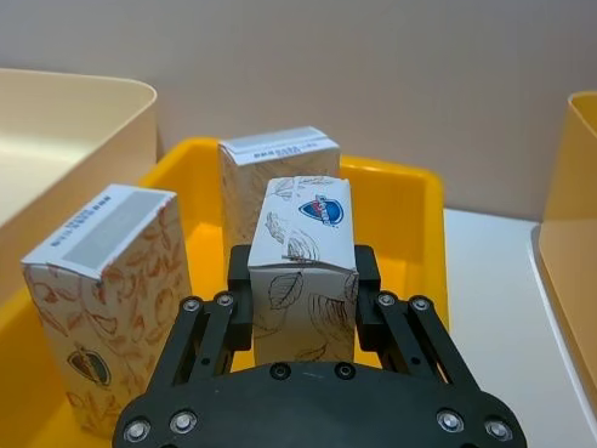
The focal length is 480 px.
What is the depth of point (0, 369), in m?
0.186
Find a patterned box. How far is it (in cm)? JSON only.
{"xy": [108, 284], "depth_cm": 17.0}
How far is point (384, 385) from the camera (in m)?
0.117
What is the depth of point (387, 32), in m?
0.357
